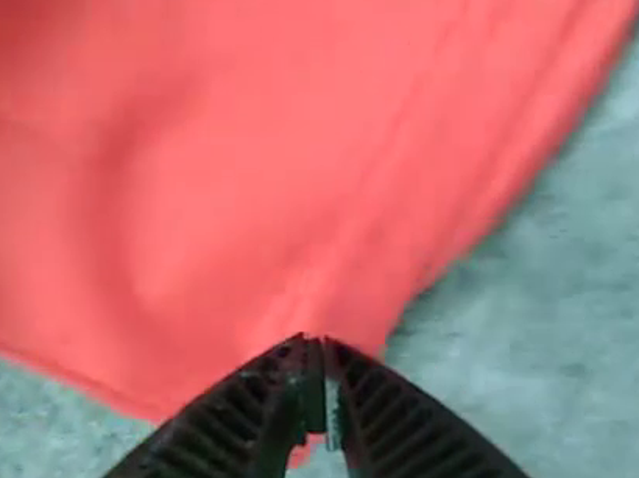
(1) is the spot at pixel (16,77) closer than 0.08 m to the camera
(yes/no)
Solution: No
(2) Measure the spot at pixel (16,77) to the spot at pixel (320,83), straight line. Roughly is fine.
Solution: 0.06 m
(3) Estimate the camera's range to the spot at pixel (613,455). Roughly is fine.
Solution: 0.18 m
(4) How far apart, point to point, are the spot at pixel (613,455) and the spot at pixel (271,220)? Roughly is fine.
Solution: 0.11 m
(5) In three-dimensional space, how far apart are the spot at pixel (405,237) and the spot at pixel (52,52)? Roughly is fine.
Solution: 0.08 m
